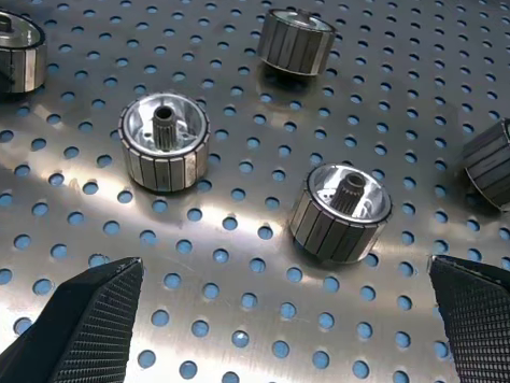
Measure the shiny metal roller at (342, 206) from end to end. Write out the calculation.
True size ≈ 3.8 cm
Opposite edges: (317, 257), (360, 171)
Apparent size = sqrt((360 - 317)^2 + (257 - 171)^2) = 96 px
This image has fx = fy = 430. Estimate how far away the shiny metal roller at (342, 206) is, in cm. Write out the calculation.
Depth = focal length * true size / apparent size = 430 * 3.8 / 96 = 17.0 cm
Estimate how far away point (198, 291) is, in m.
0.168
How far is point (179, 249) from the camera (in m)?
0.178
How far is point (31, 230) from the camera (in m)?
0.172
